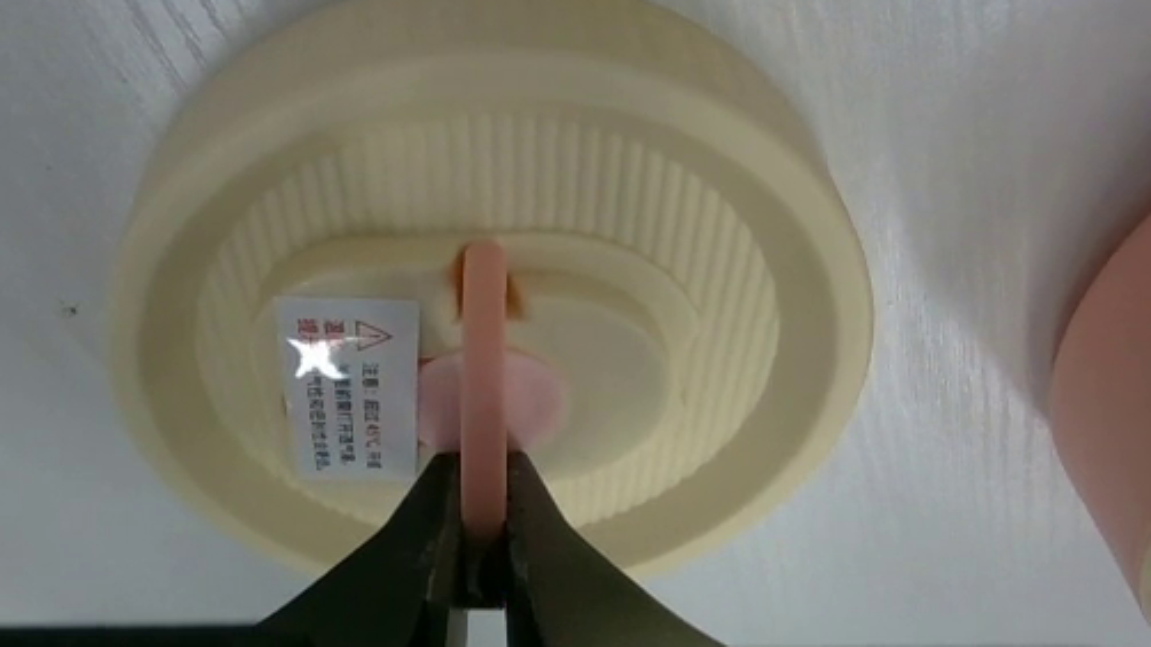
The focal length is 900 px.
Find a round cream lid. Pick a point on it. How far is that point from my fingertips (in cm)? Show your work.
Where the fingertips would meet: at (480, 472), depth: about 14.9 cm
Round cream lid: at (693, 219), depth: about 12.3 cm
Ahead = object depth - fingertip depth = 12.3 - 14.9 = -2.6 cm
Right of the fingertips: about 2.9 cm
Down from the fingertips: about -3.8 cm
Distance = sqrt(ahead^2 + right^2 + down^2) = sqrt((-2.6)^2 + 2.9^2 + (-3.8)^2) = 5.4 cm
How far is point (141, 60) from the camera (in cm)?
11.7
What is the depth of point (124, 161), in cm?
12.8
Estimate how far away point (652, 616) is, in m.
0.080
